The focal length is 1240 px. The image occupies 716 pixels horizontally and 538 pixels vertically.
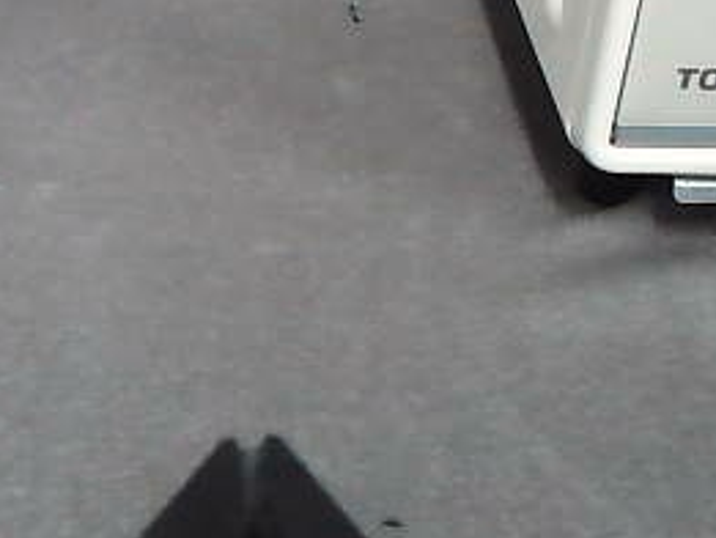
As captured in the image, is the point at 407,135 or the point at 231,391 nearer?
the point at 231,391

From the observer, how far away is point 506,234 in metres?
0.362

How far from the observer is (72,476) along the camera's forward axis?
27.9cm

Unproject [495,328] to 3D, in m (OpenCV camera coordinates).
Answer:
(0.035, 0.015, 0.329)

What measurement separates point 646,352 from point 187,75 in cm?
18.7

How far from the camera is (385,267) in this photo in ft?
1.135

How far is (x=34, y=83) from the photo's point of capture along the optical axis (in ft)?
1.358

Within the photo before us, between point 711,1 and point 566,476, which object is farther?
point 711,1

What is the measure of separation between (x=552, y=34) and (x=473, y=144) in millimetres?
48

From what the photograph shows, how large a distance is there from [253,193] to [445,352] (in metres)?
0.085

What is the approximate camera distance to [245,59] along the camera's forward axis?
437 mm

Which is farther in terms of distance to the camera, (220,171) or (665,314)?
(220,171)

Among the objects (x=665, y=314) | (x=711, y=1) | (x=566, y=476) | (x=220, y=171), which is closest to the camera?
(x=566, y=476)

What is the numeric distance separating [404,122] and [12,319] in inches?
5.96

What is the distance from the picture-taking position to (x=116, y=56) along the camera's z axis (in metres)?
0.433

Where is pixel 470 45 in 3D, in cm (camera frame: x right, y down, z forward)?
(4.1, -8.2, 45.4)

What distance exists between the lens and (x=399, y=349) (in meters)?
0.320

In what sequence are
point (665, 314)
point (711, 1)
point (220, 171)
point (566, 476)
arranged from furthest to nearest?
1. point (220, 171)
2. point (665, 314)
3. point (711, 1)
4. point (566, 476)

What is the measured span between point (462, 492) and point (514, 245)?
9.5 centimetres

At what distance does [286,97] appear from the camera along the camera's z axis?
0.417 meters

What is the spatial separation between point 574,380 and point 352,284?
64mm

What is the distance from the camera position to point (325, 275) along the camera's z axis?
0.342 meters

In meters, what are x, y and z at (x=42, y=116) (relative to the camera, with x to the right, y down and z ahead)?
(-0.103, -0.050, 0.398)
